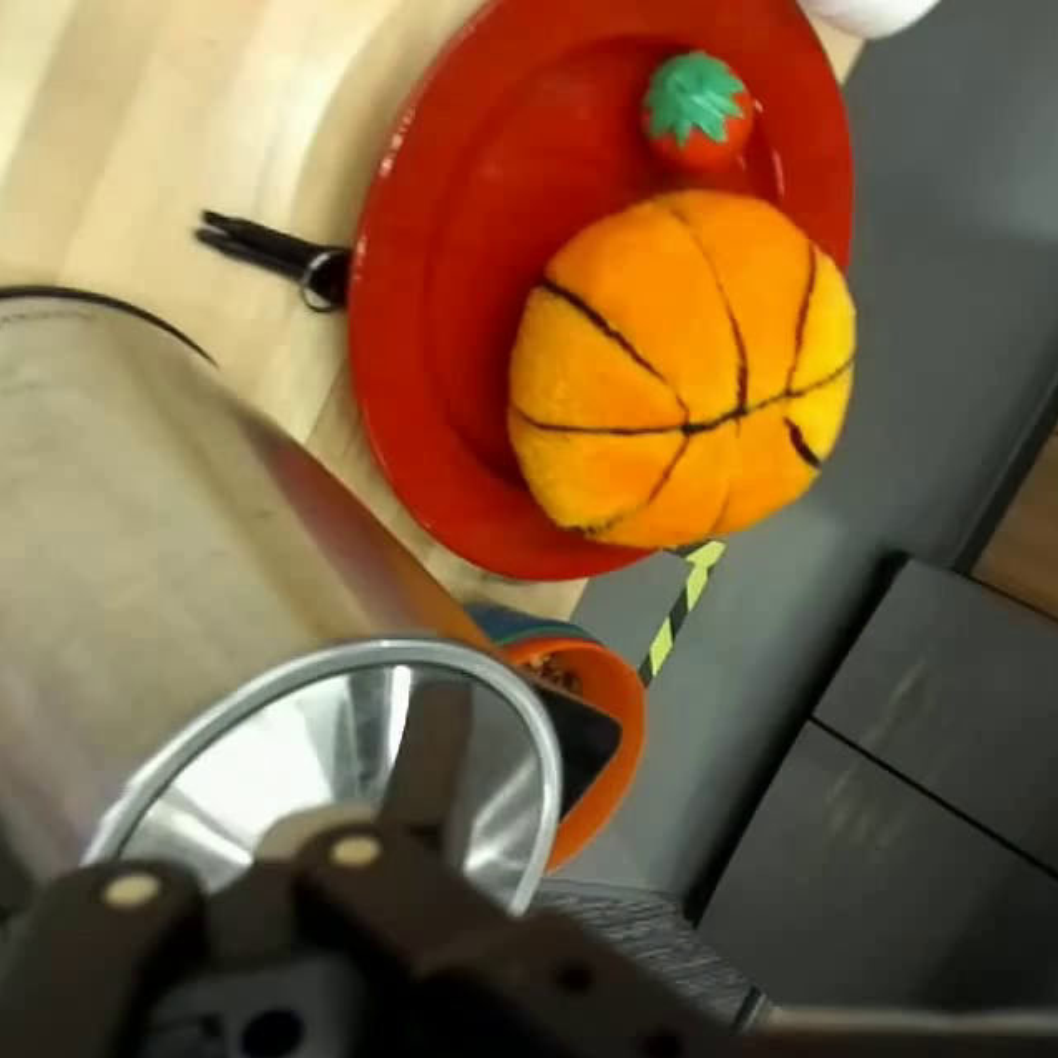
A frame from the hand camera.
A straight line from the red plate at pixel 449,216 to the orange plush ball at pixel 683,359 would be 10 cm long.
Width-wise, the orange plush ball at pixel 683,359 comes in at 13 cm.
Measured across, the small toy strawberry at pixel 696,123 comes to 4 cm.
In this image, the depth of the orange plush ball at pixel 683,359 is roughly 44 cm.
